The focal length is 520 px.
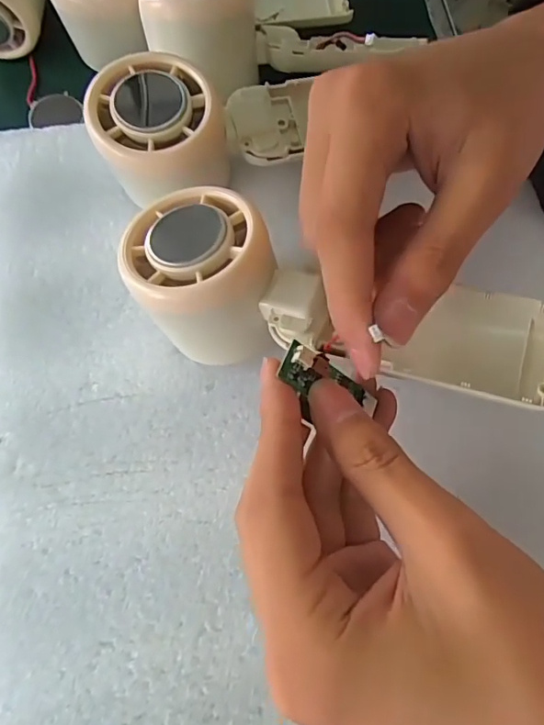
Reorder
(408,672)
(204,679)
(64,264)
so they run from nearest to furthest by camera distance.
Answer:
(408,672) → (204,679) → (64,264)

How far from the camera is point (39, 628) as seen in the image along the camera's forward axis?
0.221 meters

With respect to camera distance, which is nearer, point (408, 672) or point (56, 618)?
point (408, 672)

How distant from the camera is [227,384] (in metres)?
0.236

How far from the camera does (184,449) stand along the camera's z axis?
232 millimetres

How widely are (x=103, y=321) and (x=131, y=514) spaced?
0.286ft

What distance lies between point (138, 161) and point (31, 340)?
0.095 meters

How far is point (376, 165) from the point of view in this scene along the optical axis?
15.0cm

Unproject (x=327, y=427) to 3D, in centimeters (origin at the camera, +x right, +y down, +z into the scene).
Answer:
(1.9, 2.0, 17.0)

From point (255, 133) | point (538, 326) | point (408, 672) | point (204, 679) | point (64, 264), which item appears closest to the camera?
point (408, 672)

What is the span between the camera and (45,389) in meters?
0.246

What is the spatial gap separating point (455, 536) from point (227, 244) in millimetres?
122

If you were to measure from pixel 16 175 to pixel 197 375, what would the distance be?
0.460ft

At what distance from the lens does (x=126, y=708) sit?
0.212 metres

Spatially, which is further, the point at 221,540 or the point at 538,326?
the point at 221,540

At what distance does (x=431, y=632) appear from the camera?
0.435ft

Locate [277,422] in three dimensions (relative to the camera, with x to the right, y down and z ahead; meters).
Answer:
(0.003, 0.017, 0.162)

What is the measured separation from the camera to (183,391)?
240mm

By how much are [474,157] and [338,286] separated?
0.199 feet

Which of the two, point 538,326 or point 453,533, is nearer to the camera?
point 453,533

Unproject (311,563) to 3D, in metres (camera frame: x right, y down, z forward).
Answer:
(0.012, 0.053, 0.145)

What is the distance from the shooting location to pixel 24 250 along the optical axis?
10.40 inches

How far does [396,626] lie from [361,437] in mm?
51
